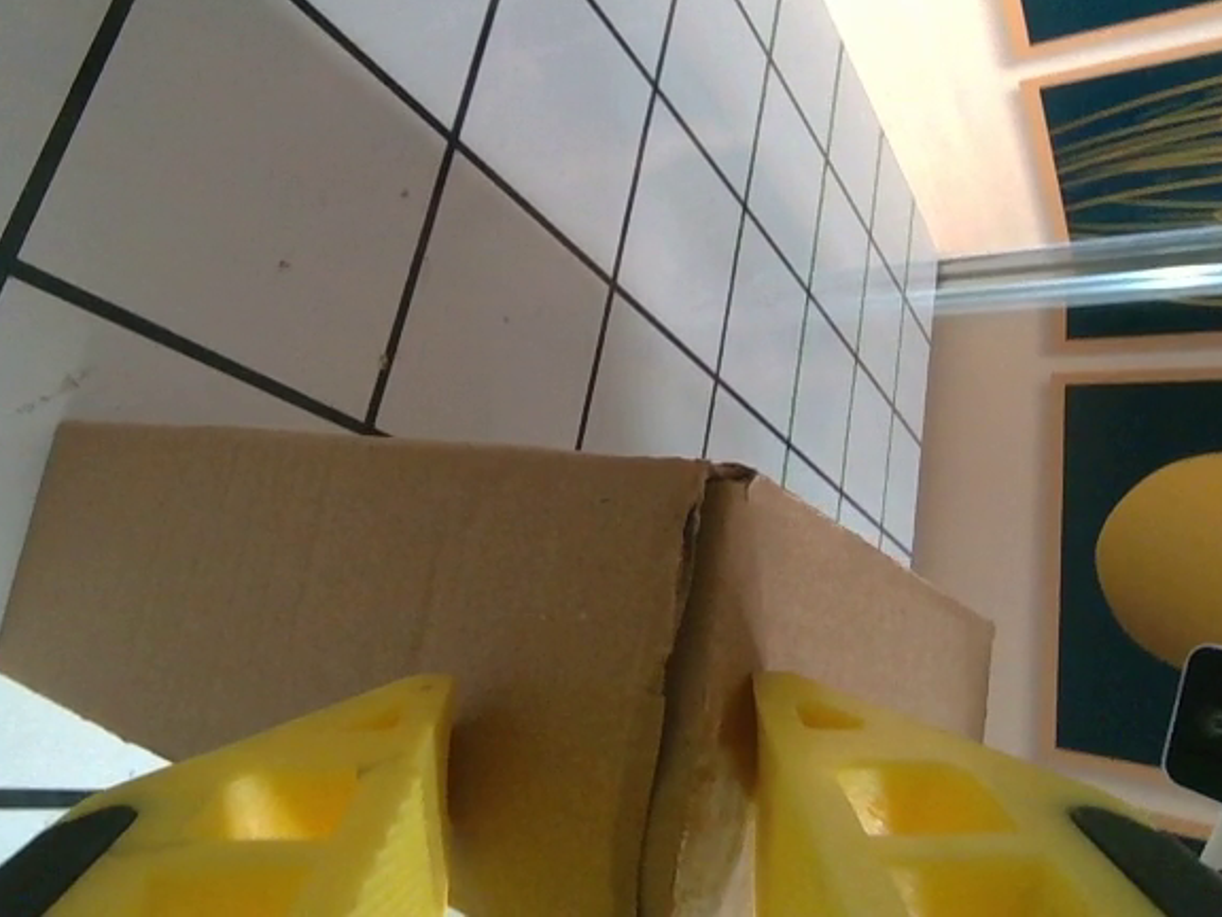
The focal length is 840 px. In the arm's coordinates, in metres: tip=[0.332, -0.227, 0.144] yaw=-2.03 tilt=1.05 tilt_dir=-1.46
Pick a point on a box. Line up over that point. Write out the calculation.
Box: pixel (219, 582)
Spot straight below the gripper: (330, 659)
Error right in the picture ≈ 0.000 m
Error up in the picture ≈ 0.009 m
Picture right, in the arm's axes = (cos(yaw), sin(yaw)) = (cos(-2.03), sin(-2.03)) = (-0.443, -0.896)
Picture up, in the arm's axes = (-sin(yaw), cos(yaw)) = (0.896, -0.443)
Move = error right × picture right + error up × picture up = 0.000 × (-0.443, -0.896) + 0.009 × (0.896, -0.443) = (0.008, -0.004) m
New position = tip + move = (0.332, -0.227) + (0.008, -0.004) = (0.340, -0.231) m
Length of the move = √(0.008² + (-0.004)²) = 0.009 m
Lined up already (within 0.02 m)? 0.009 < 0.02, so yes
